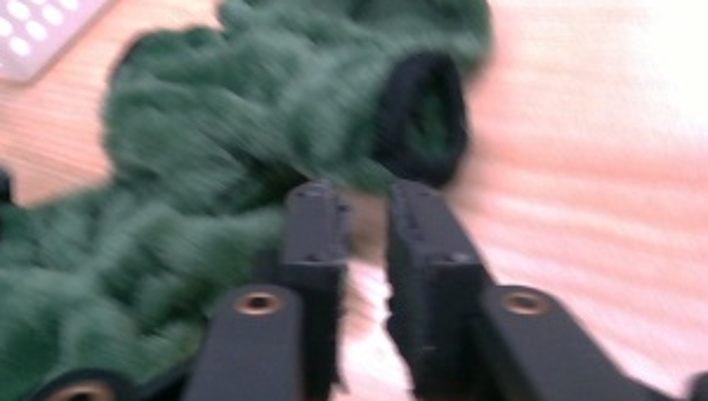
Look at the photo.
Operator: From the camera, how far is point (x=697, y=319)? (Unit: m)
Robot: 0.133m.
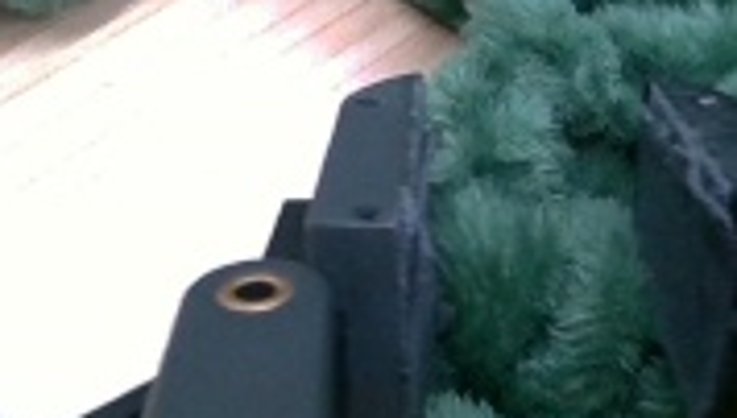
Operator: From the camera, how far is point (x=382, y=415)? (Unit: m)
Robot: 0.074m.
